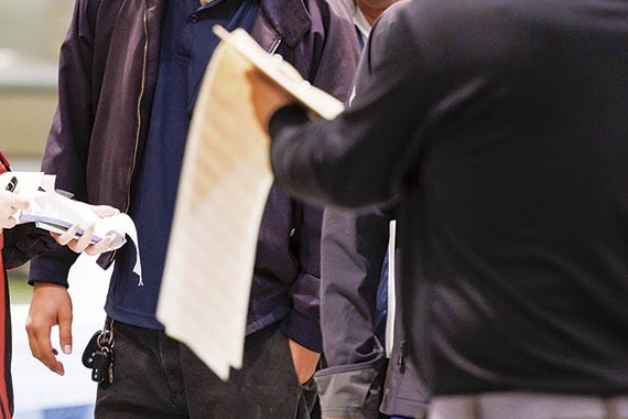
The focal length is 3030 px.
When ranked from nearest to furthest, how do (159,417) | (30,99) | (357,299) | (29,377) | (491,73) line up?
(491,73)
(357,299)
(159,417)
(29,377)
(30,99)

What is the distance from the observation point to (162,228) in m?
5.94

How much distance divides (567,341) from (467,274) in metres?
0.14

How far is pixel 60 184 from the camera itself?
243 inches

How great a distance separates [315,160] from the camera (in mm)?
3682

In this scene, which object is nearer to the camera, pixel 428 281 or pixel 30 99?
pixel 428 281

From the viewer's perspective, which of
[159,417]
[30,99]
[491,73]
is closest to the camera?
[491,73]

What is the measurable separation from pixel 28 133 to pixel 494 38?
13701 mm

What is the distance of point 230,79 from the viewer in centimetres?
392

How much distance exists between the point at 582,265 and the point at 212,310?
2.09 feet

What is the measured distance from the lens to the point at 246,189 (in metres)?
4.01

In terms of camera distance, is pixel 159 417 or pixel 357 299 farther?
pixel 159 417

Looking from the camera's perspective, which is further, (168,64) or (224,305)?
(168,64)

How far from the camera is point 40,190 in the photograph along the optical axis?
5.63 meters

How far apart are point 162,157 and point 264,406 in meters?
0.53

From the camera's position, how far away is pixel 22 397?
1092cm

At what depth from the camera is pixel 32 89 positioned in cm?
1698

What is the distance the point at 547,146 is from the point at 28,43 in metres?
14.2

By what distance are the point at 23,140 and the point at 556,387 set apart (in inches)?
539

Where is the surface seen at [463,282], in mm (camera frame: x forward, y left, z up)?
(3532, -173, -85)

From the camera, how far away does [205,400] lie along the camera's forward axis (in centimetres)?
585

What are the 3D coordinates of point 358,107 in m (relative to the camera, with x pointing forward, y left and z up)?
(3.60, -0.05, 0.12)

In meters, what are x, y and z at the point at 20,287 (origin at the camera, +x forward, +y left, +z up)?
(16.15, 1.57, -0.42)
